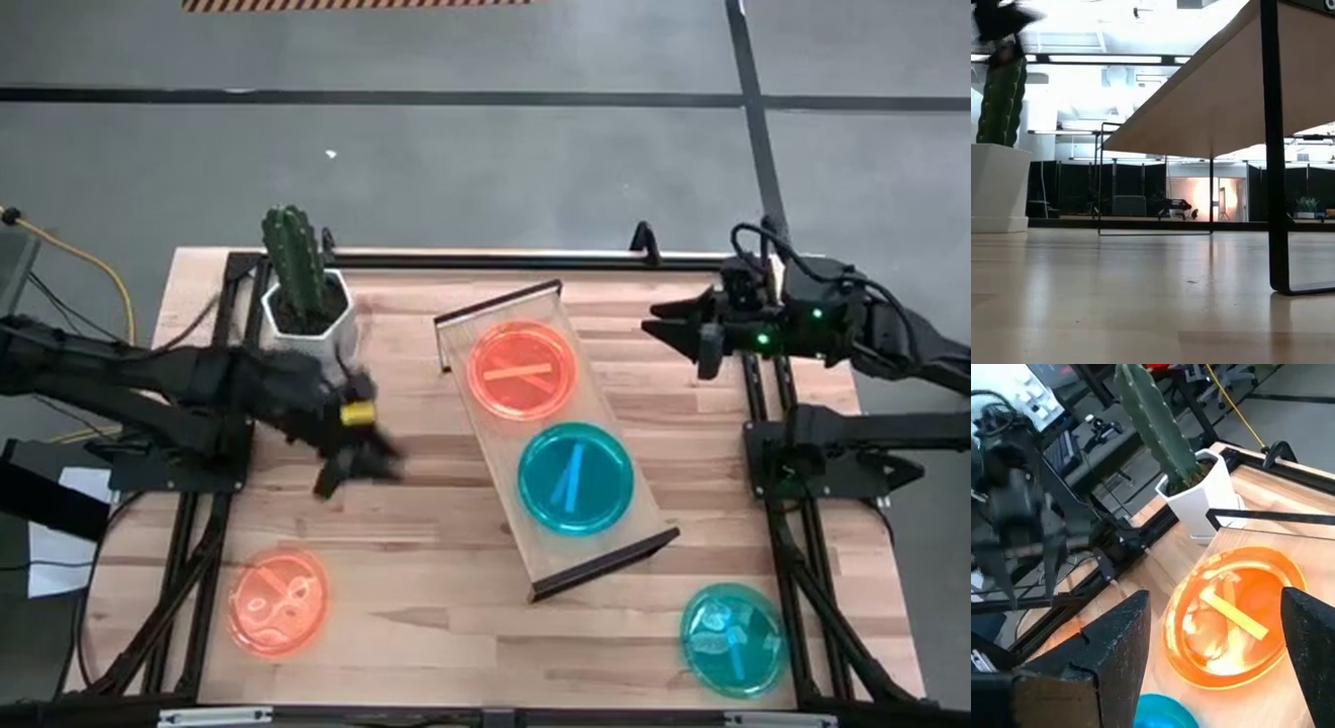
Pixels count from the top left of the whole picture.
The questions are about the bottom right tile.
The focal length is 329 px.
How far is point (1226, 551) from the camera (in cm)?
38.1
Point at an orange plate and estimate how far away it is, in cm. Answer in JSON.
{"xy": [1260, 594], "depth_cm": 33.3}
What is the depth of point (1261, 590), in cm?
33.6
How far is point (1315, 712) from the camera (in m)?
0.083
